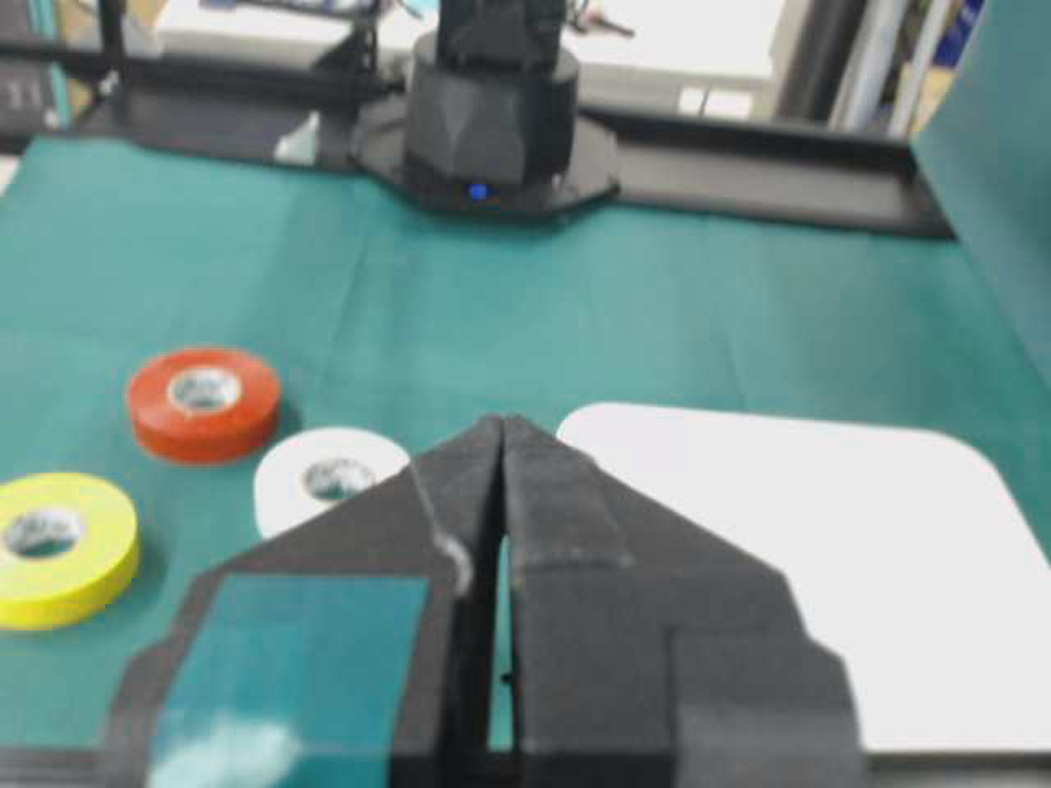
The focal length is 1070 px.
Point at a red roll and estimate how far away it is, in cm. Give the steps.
Location: (202, 403)
Edges: (128, 406), (278, 406)
Span in pixels = 278 - 128 = 150 px
Real span: about 7.2 cm
Distance from the camera = focal length * real span / span in pixels = 1070 * 7.2 / 150 = 51.4 cm
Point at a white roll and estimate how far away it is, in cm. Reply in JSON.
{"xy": [316, 468], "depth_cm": 51.0}
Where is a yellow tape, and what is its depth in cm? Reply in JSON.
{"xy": [68, 524], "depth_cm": 47.4}
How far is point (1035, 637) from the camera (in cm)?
46.6
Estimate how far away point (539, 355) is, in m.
0.64
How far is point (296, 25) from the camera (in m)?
1.22
